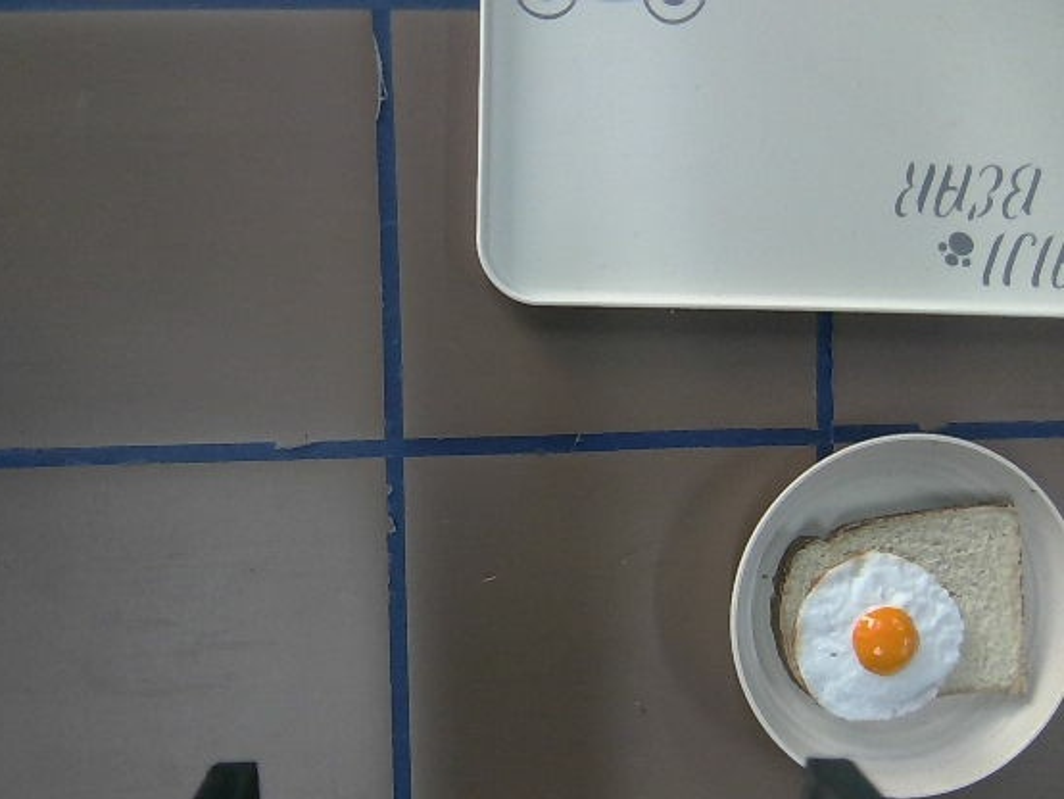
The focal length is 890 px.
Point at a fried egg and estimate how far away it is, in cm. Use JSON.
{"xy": [878, 629], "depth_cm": 47.0}
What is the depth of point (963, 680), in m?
0.49
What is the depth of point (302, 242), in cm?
47.5
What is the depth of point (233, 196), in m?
0.47
